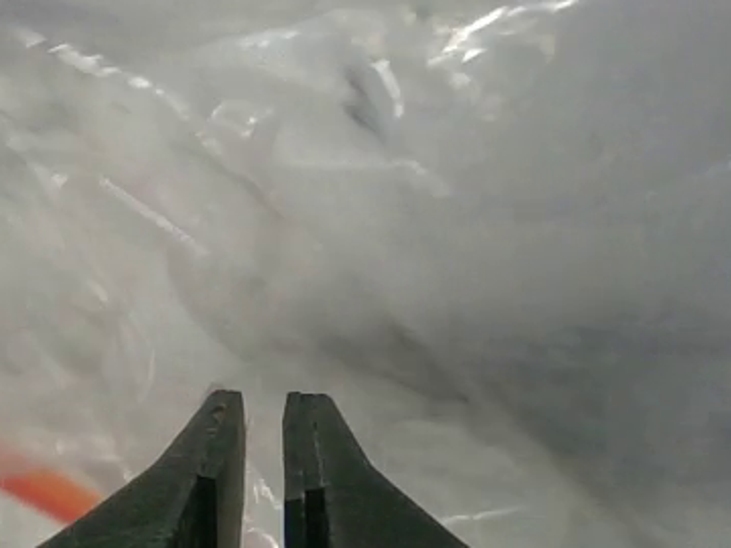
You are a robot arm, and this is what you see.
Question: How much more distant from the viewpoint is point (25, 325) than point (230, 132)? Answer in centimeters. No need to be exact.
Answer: 6

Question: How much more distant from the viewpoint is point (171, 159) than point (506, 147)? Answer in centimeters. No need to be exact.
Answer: 3

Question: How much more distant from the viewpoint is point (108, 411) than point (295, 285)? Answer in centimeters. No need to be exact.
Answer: 5

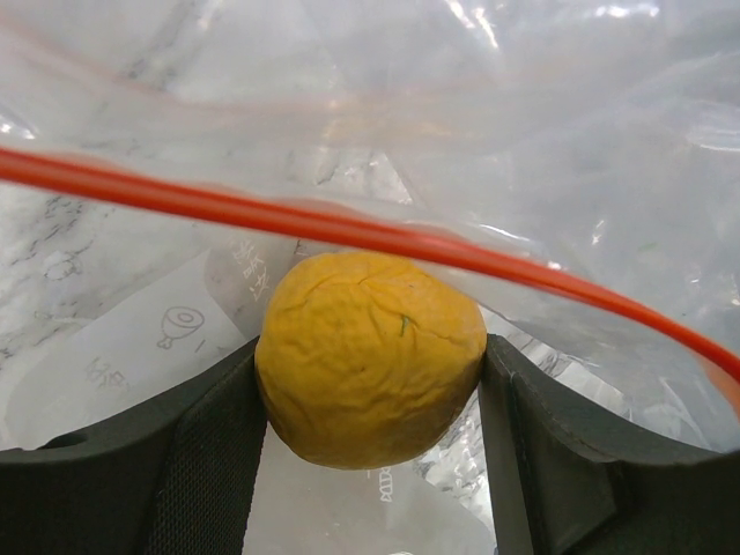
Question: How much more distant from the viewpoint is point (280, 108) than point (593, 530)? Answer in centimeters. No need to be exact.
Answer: 8

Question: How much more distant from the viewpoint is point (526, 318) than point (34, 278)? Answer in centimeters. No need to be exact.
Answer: 7

